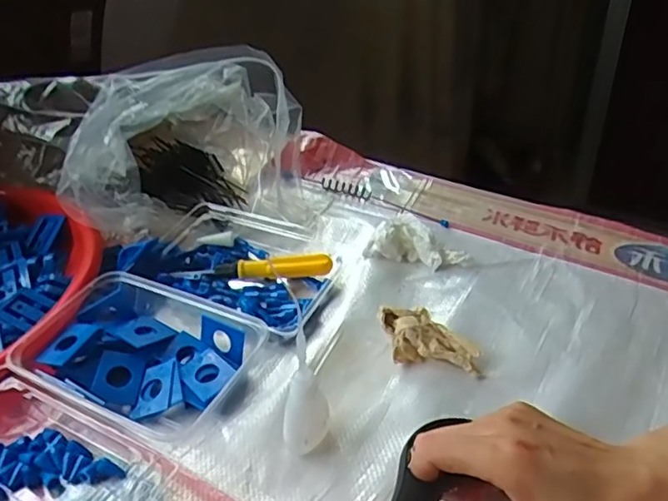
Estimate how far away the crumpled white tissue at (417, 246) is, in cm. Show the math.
Edge pixels: (369, 239), (470, 260)
Physical size: about 9.2 cm
Size in the image = sqrt((470 - 369)^2 + (260 - 239)^2) = 103 px
Focal length: about 600 px
Distance = focal length * physical size / size in the image = 600 * 9.2 / 103 = 53.6 cm
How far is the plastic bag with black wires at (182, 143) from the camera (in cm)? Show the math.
Edge pixels: (57, 192), (302, 192)
Physical size: about 24.7 cm
Size in the image = 302 - 57 = 245 px
Distance = focal length * physical size / size in the image = 600 * 24.7 / 245 = 60.5 cm
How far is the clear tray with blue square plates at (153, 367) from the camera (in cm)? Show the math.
Edge pixels: (33, 328), (224, 405)
Physical size: about 15.4 cm
Size in the image = sqrt((224 - 33)^2 + (405 - 328)^2) = 206 px
Distance = focal length * physical size / size in the image = 600 * 15.4 / 206 = 44.9 cm
